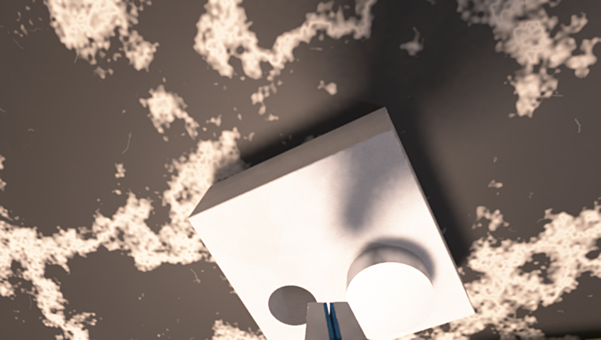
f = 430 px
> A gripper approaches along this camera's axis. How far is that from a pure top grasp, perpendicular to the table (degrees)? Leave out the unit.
23
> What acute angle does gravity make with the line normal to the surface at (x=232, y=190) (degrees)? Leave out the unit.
90
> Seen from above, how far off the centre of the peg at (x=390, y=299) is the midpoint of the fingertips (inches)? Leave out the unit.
1
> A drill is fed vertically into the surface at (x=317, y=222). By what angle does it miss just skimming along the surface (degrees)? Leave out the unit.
90
